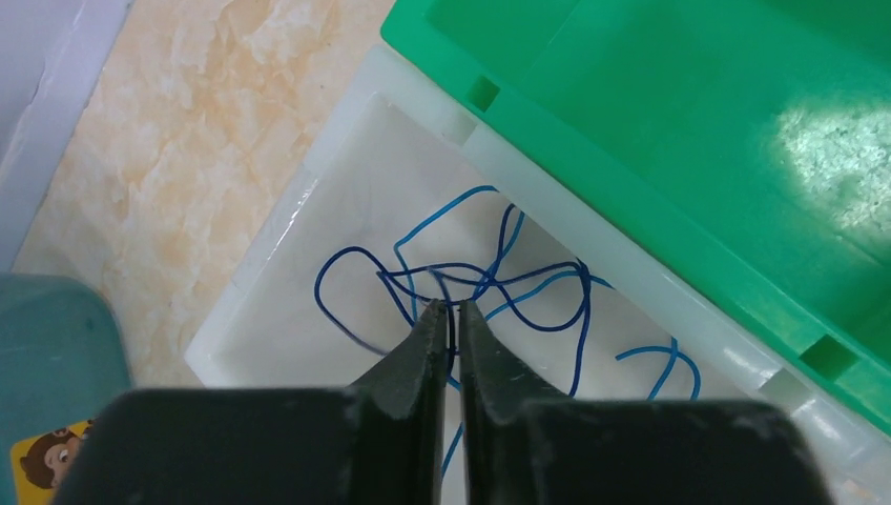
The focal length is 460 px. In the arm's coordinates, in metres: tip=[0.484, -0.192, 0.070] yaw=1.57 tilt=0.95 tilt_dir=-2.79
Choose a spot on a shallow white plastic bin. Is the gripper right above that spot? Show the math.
Shallow white plastic bin: at (388, 168)
Going straight down, the gripper lands at: (496, 299)
Gap right in the picture ~ -0.015 m
Gap up in the picture ~ 0.045 m
Picture right, in the arm's axes = (cos(yaw), sin(yaw)) = (cos(1.57), sin(1.57)) = (0.001, 1.000)
Picture up, in the arm's axes = (-sin(yaw), cos(yaw)) = (-1.000, 0.001)
Move = gap right * picture right + gap up * picture up = -0.015 * (0.001, 1.000) + 0.045 * (-1.000, 0.001) = (-0.045, -0.015) m
New position = tip + move = (0.484, -0.192) + (-0.045, -0.015) = (0.439, -0.207) m
Length of the move = sqrt((-0.045)**2 + (-0.015)**2) = 0.047 m
Lined up (within 0.02 m)? 0.047 >= 0.02, so no
